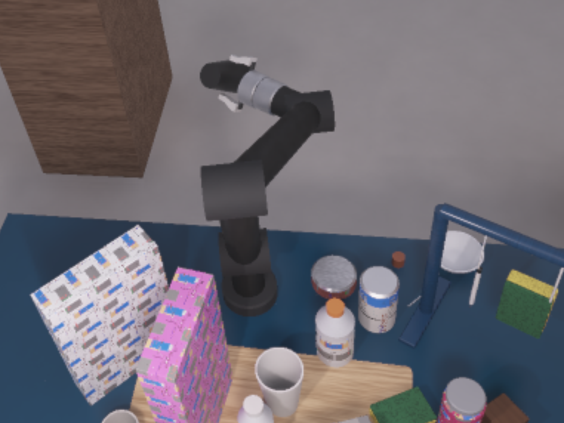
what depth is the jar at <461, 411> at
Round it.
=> 1.2 m
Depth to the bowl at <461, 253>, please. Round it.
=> 1.5 m
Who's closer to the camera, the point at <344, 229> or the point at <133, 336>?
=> the point at <133, 336>
